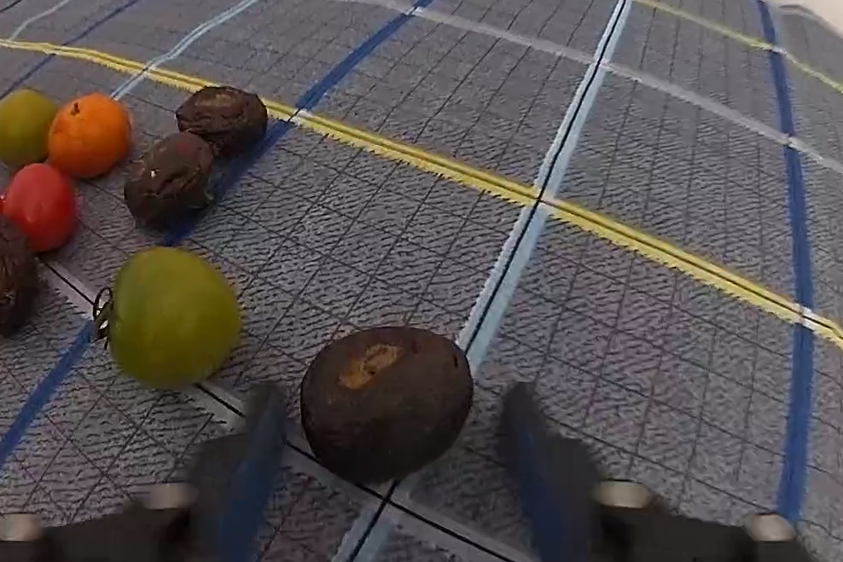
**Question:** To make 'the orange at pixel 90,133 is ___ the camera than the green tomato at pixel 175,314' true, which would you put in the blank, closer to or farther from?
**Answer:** farther from

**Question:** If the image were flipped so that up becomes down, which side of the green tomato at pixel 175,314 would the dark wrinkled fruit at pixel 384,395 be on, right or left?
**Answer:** right

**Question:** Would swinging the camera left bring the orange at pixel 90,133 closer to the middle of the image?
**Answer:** yes

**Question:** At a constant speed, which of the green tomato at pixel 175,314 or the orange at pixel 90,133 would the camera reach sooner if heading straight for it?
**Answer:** the green tomato

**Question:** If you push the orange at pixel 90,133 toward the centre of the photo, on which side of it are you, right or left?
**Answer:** left

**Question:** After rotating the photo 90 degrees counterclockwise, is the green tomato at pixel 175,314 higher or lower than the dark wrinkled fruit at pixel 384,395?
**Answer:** lower

